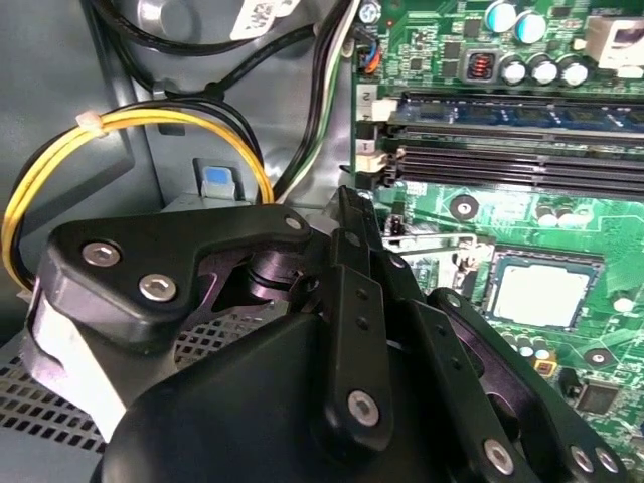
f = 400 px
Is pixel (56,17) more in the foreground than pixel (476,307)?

Yes.

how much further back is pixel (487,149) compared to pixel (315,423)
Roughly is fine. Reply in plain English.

Pixel (487,149) sits 9 centimetres further back.

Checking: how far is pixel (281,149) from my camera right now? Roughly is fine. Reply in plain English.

Close to 19 centimetres.

